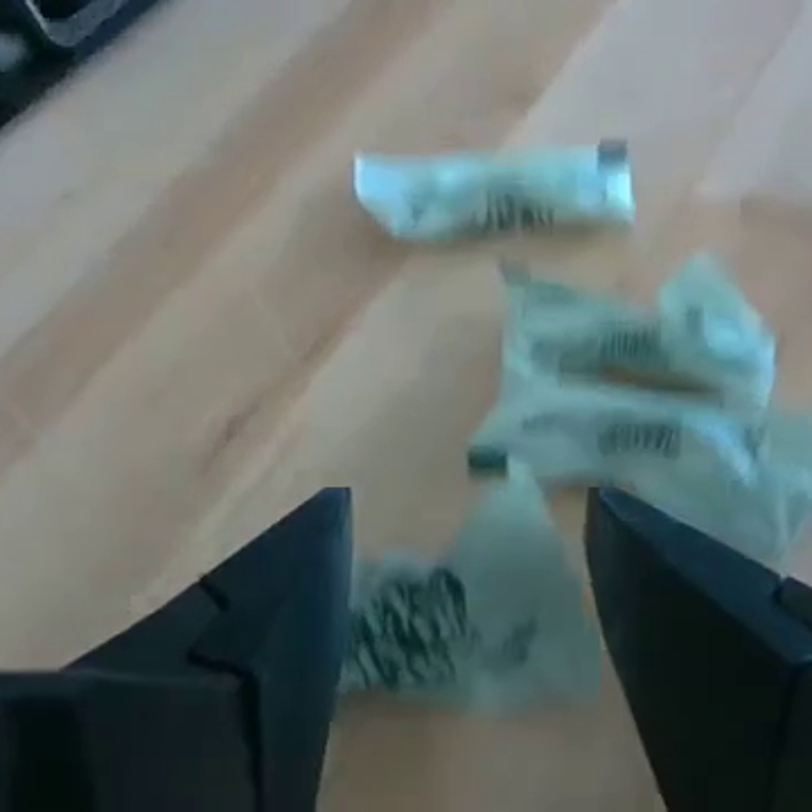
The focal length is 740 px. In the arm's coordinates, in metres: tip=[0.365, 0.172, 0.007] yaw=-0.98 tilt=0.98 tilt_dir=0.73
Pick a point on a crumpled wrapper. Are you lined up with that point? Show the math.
Crumpled wrapper: pixel (454, 596)
Where the gripper would land if lowered vertically: (485, 527)
Offset right in the image ~ -0.005 m
Offset up in the image ~ -0.010 m
Image right, in the arm's axes = (cos(yaw), sin(yaw)) = (cos(-0.98), sin(-0.98)) = (0.557, -0.830)
Image up, in the arm's axes = (-sin(yaw), cos(yaw)) = (0.830, 0.557)
Move = offset right * image right + offset up * image up = -0.005 * (0.557, -0.830) + (-0.010) * (0.830, 0.557) = (-0.011, -0.001) m
Goal = tip + move = (0.365, 0.172) + (-0.011, -0.001) = (0.354, 0.171) m
Distance to move = sqrt((-0.011)**2 + (-0.001)**2) = 0.011 m
Lined up (within 0.02 m)? 0.011 < 0.02, so yes
